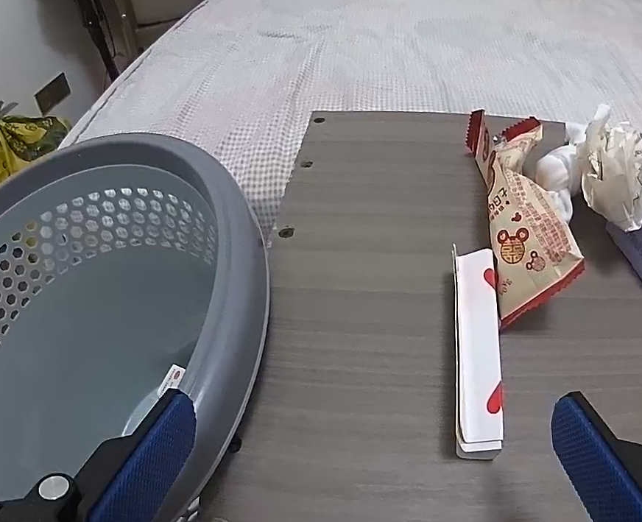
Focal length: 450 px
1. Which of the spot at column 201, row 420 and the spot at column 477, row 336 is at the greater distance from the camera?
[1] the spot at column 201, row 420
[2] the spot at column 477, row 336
2
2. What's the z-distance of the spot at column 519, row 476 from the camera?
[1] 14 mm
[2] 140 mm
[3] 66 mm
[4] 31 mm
2
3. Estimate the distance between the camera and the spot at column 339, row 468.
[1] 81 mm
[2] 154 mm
2
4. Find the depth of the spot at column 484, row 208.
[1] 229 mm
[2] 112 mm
1
